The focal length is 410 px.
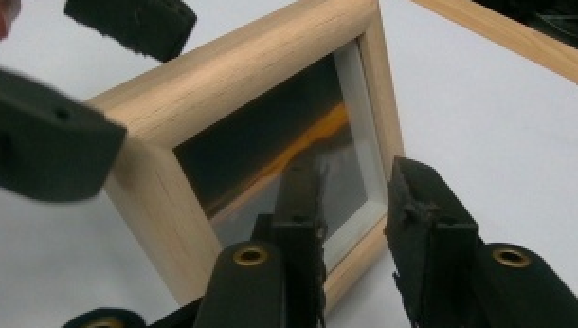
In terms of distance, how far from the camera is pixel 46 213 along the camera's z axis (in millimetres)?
233

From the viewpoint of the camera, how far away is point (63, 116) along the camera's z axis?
0.277 feet

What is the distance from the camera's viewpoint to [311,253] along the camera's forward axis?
0.074 meters

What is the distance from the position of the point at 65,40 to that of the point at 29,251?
21.0cm

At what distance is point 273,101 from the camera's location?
0.132 meters

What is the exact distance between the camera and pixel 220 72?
0.102m

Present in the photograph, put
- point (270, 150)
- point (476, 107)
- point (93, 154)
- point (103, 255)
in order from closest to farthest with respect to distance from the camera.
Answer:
point (93, 154)
point (270, 150)
point (103, 255)
point (476, 107)

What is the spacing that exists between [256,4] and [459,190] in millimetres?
271

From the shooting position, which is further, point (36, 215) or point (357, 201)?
point (36, 215)

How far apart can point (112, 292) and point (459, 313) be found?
17.4 centimetres

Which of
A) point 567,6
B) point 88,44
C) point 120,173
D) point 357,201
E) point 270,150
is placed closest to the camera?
point 120,173

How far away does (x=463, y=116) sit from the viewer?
0.291 m

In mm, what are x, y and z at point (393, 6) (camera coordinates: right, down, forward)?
(105, -157, 409)

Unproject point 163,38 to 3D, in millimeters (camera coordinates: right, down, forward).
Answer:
(-46, -46, 157)

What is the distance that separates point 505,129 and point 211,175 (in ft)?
0.797

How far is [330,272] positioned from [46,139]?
0.419ft

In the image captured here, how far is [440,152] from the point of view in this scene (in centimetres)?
26.6

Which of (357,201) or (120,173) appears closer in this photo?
(120,173)

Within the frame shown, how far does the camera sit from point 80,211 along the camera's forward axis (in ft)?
0.765

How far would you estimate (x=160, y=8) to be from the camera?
0.150 m

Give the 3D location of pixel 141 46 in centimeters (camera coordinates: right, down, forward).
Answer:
(-5.5, -4.4, 15.9)

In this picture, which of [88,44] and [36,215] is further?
[88,44]
